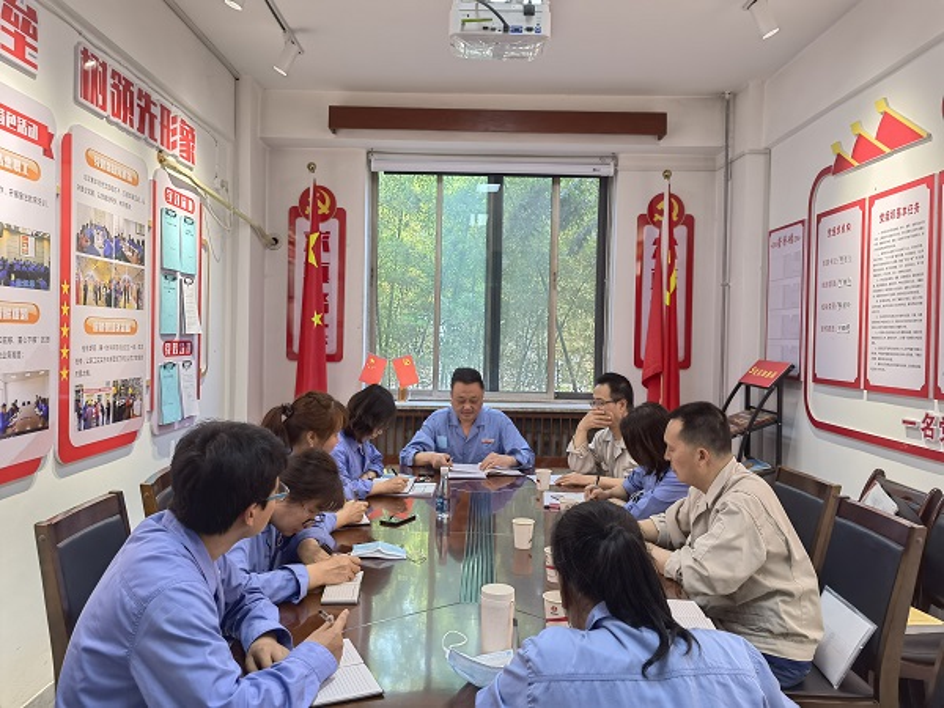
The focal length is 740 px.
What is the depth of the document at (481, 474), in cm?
354.5
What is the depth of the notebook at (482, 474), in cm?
354.5
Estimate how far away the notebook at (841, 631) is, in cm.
219.8
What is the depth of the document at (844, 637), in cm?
219.8
